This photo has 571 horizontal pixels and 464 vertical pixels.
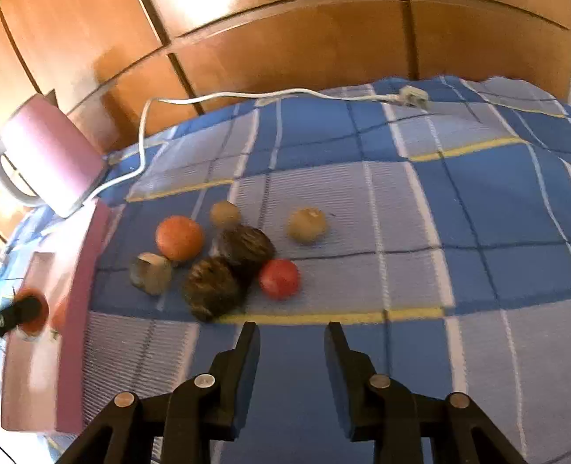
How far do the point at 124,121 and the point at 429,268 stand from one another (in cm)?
60.2

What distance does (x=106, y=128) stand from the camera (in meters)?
0.48

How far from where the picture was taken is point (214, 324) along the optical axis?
175 mm

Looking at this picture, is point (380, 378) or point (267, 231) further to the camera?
point (267, 231)

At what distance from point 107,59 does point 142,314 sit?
49.9 centimetres

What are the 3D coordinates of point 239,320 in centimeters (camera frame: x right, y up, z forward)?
(-3.1, -5.9, 17.2)

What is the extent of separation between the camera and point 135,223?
28.6 centimetres

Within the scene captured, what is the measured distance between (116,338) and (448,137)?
0.36m

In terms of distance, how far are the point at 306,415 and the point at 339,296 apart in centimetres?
7.7

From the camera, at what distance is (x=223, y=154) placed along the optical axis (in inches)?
12.91

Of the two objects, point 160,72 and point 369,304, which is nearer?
point 369,304

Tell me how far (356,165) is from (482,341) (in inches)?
7.35

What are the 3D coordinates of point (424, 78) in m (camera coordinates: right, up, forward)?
(0.231, 0.268, 0.363)

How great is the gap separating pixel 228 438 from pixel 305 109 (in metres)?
0.34

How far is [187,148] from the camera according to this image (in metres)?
0.38

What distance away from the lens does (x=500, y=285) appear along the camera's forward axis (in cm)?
13.4

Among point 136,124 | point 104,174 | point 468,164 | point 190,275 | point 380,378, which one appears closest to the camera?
point 380,378

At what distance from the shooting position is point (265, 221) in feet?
0.75

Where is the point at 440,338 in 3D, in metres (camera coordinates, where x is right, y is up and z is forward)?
(0.089, -0.059, 0.128)

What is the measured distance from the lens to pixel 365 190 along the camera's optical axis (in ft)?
0.73

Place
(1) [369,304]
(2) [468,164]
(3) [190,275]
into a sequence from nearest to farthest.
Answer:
(1) [369,304] → (3) [190,275] → (2) [468,164]

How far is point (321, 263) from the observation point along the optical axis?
18.6 cm

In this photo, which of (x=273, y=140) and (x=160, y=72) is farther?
(x=160, y=72)
